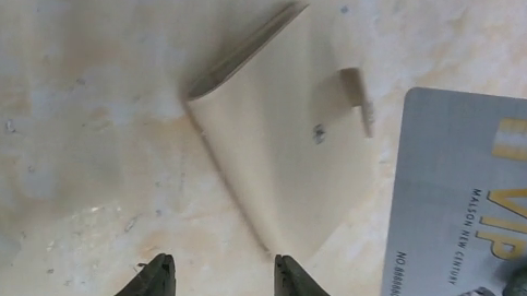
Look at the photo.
Q1. Left/right offset of the grey credit card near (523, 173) with respect to the end effector?
A1. 7 centimeters right

